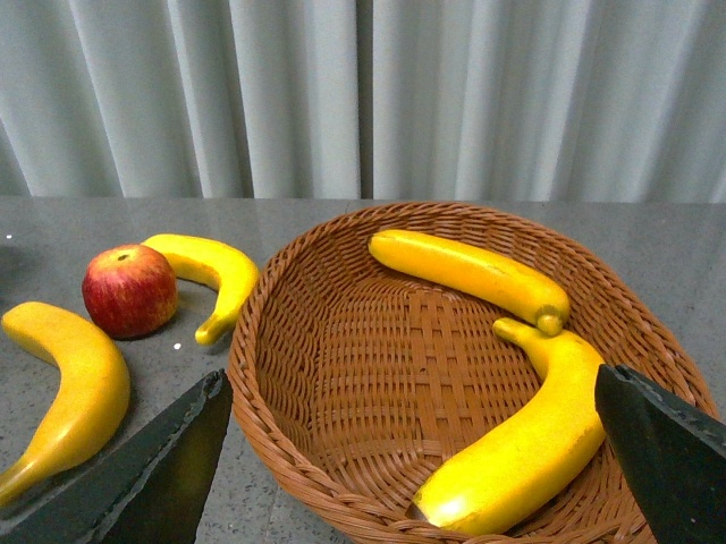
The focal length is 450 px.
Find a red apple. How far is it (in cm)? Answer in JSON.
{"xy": [129, 282], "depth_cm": 34.5}
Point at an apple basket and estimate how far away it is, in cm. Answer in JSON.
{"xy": [369, 371], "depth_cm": 31.7}
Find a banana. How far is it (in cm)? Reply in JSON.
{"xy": [86, 410], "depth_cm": 26.0}
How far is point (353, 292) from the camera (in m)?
0.405
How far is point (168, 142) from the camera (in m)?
0.635
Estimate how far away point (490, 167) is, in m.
0.642
